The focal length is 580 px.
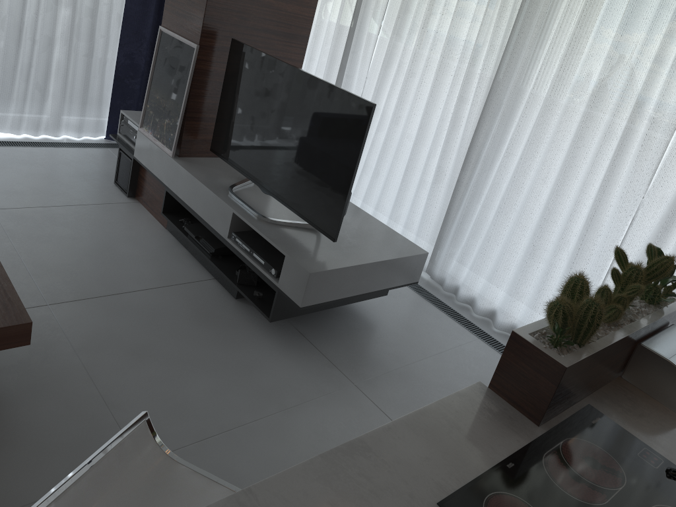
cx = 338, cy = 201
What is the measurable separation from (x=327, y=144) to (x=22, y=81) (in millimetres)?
2920

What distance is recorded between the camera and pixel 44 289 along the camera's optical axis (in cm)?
287

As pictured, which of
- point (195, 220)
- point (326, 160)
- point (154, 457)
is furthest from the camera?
point (195, 220)

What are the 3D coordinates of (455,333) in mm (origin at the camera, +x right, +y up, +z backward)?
(711, -798, -3537)

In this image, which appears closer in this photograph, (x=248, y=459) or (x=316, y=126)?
(x=248, y=459)

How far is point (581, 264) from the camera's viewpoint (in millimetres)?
3304

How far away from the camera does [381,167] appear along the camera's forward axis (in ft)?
14.5

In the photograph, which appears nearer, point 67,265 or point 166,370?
point 166,370

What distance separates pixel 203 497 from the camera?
4.20 ft

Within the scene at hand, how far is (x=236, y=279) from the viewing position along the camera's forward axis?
10.5ft

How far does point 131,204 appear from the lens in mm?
4007

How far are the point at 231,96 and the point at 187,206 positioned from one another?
0.70 m

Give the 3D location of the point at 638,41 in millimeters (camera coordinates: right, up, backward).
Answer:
(1583, 840, -3070)

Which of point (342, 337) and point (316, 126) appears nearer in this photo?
point (316, 126)

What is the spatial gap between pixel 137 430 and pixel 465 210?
284 centimetres

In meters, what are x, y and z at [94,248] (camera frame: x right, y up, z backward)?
(-1.40, -0.27, -3.35)

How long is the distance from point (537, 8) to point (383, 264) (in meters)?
1.79

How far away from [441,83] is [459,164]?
570 mm

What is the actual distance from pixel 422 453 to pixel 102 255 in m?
2.46

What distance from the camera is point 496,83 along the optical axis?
3.64 m

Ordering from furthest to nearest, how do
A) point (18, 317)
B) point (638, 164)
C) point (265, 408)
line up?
1. point (638, 164)
2. point (265, 408)
3. point (18, 317)

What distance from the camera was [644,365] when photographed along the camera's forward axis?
6.37 feet

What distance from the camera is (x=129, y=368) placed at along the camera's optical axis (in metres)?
2.52
